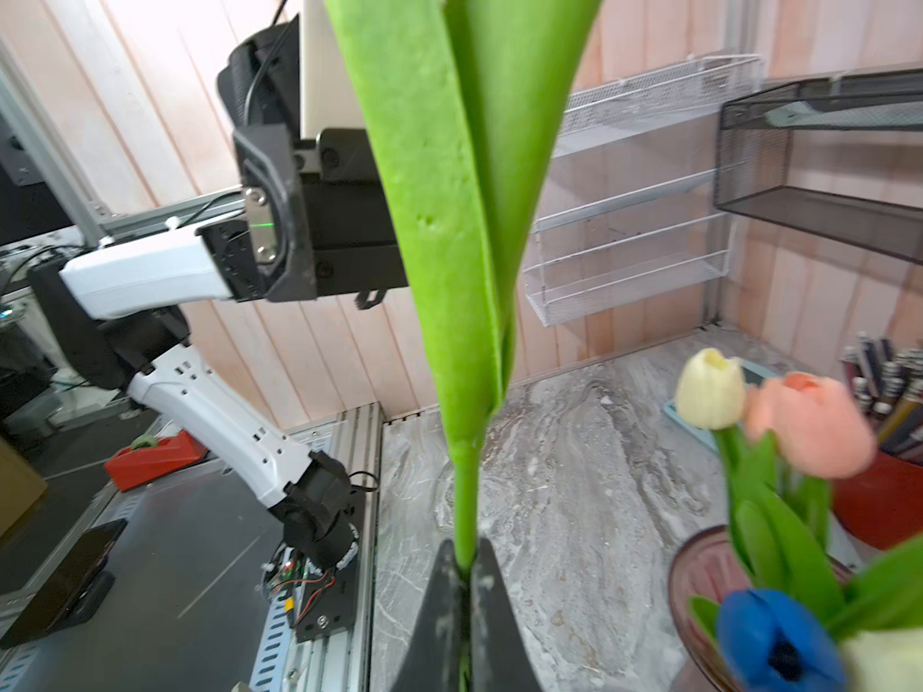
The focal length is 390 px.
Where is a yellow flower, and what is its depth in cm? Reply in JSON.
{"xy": [712, 383], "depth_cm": 21.3}
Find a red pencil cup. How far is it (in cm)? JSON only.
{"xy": [900, 498], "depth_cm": 36.2}
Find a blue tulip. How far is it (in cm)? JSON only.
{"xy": [777, 647], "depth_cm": 11.6}
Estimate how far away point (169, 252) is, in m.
0.302
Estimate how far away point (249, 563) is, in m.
0.553
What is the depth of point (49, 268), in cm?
33.1
